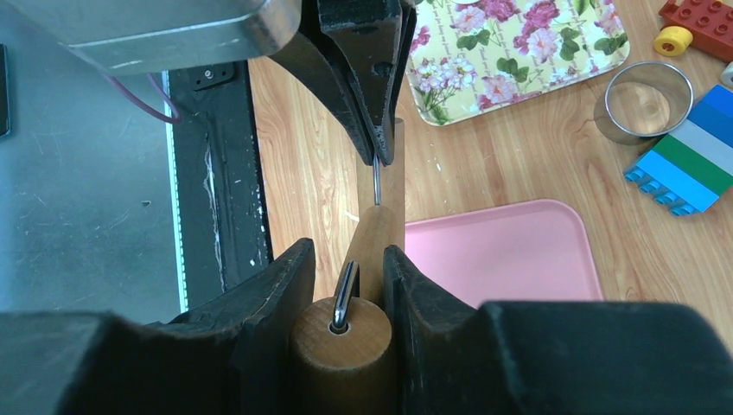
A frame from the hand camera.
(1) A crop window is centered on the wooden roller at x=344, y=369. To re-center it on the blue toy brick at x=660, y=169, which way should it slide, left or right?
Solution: right
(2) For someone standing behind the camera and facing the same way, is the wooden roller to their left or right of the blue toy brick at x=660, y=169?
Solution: left
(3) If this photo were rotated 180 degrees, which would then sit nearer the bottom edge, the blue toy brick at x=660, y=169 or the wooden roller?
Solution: the blue toy brick
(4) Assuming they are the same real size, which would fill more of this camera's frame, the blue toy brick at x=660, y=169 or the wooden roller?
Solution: the wooden roller
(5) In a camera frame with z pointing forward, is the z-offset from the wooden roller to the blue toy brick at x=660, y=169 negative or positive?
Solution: positive
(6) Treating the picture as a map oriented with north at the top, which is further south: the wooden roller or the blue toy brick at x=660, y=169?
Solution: the wooden roller
